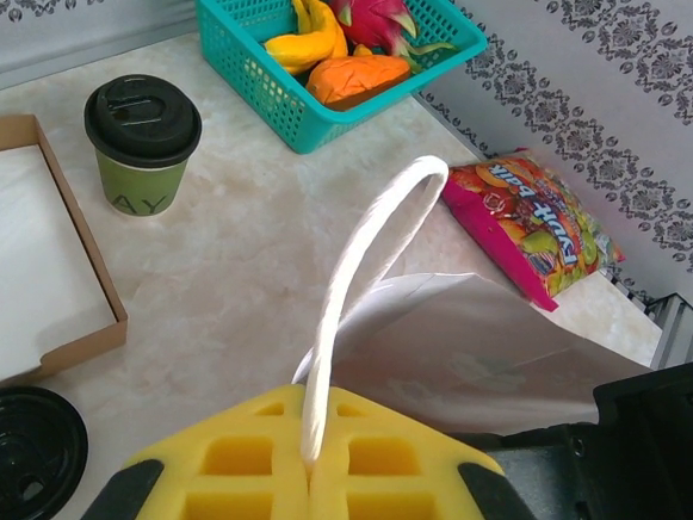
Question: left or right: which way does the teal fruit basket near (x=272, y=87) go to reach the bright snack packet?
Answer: right

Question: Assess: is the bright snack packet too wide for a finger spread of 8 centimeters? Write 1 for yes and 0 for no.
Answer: 1

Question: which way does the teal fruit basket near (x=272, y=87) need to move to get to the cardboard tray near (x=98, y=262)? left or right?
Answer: left

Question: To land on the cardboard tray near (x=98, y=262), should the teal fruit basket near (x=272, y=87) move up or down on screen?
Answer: down

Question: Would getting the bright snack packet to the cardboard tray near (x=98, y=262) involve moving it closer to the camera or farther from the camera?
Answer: closer

